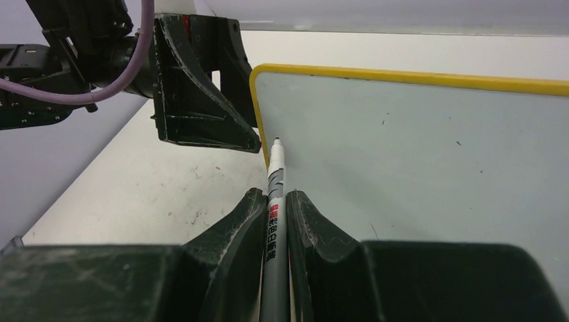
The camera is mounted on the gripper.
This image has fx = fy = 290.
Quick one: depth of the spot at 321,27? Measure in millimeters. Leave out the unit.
642

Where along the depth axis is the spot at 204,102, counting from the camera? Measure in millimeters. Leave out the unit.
232

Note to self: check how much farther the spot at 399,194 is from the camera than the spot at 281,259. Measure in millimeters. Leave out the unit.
103

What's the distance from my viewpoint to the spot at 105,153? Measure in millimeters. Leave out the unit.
704

